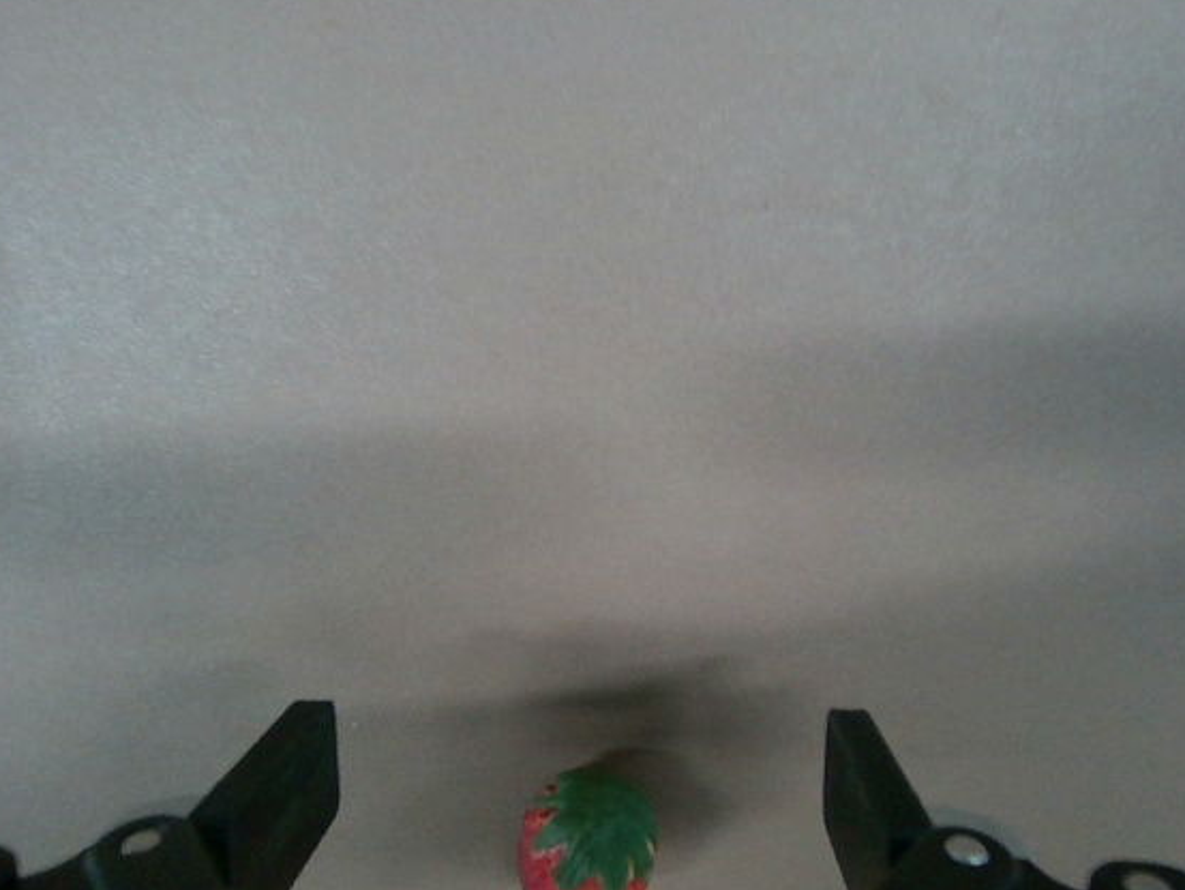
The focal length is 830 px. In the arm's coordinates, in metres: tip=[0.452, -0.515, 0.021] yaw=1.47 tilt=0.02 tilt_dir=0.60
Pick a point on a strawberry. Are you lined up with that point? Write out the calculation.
Strawberry: pixel (588, 848)
Where the gripper would land: (588, 697)
Offset right in the picture: about 0.000 m
Offset up in the picture: about -0.024 m
Picture right, in the arm's axes = (cos(yaw), sin(yaw)) = (cos(1.47), sin(1.47)) = (0.101, 0.995)
Picture up, in the arm's axes = (-sin(yaw), cos(yaw)) = (-0.995, 0.101)
Move = offset right * picture right + offset up * picture up = 0.000 * (0.101, 0.995) + (-0.024) * (-0.995, 0.101) = (0.024, -0.002) m
New position = tip + move = (0.452, -0.515) + (0.024, -0.002) = (0.476, -0.517) m
Length of the move = sqrt(0.024^2 + (-0.002)^2) = 0.024 m
Lined up (within 0.02 m)? 0.024 >= 0.02, so no
